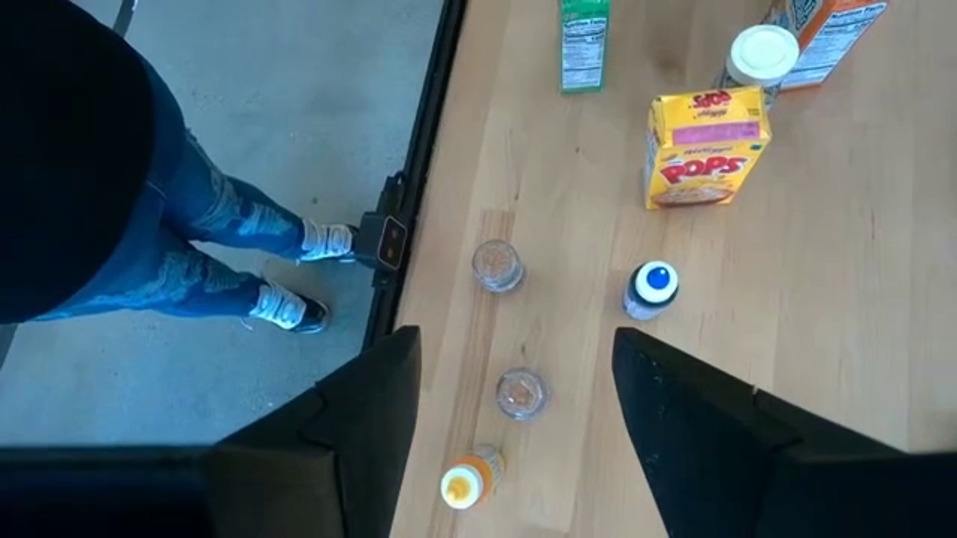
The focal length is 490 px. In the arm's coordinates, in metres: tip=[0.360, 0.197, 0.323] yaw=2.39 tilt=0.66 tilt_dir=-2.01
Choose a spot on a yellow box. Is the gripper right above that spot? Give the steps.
Yellow box: at (709, 126)
Where the gripper would land: (576, 383)
Gap right in the image ≈ 0.100 m
Gap up in the image ≈ 0.164 m
Image right, in the arm's axes = (cos(yaw), sin(yaw)) = (cos(2.39), sin(2.39)) = (-0.731, 0.683)
Image up, in the arm's axes = (-sin(yaw), cos(yaw)) = (-0.683, -0.731)
Move = gap right × image right + gap up × image up = 0.100 × (-0.731, 0.683) + 0.164 × (-0.683, -0.731) = (-0.185, -0.052) m
Target = tip + move = (0.360, 0.197) + (-0.185, -0.052) = (0.175, 0.145) m
Distance to move = √((-0.185)² + (-0.052)²) = 0.192 m
Lined up (within 0.02 m)? 0.192 ≥ 0.02, so no
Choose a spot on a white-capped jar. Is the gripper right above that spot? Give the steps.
White-capped jar: at (766, 47)
Where the gripper would land: (576, 383)
Gap right in the image ≈ 0.150 m
Gap up in the image ≈ 0.232 m
Image right, in the arm's axes = (cos(yaw), sin(yaw)) = (cos(2.39), sin(2.39)) = (-0.731, 0.683)
Image up, in the arm's axes = (-sin(yaw), cos(yaw)) = (-0.683, -0.731)
Move = gap right × image right + gap up × image up = 0.150 × (-0.731, 0.683) + 0.232 × (-0.683, -0.731) = (-0.268, -0.067) m
Target = tip + move = (0.360, 0.197) + (-0.268, -0.067) = (0.092, 0.130) m
Distance to move = √((-0.268)² + (-0.067)²) = 0.276 m
Lined up (within 0.02 m)? 0.276 ≥ 0.02, so no
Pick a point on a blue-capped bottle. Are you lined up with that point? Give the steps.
Blue-capped bottle: at (652, 283)
Where the gripper would land: (576, 383)
Gap right in the image ≈ 0.057 m
Gap up in the image ≈ 0.065 m
Image right, in the arm's axes = (cos(yaw), sin(yaw)) = (cos(2.39), sin(2.39)) = (-0.731, 0.683)
Image up, in the arm's axes = (-sin(yaw), cos(yaw)) = (-0.683, -0.731)
Move = gap right × image right + gap up × image up = 0.057 × (-0.731, 0.683) + 0.065 × (-0.683, -0.731) = (-0.086, -0.009) m
Target = tip + move = (0.360, 0.197) + (-0.086, -0.009) = (0.274, 0.188) m
Distance to move = √((-0.086)² + (-0.009)²) = 0.086 m
Lined up (within 0.02 m)? 0.086 ≥ 0.02, so no
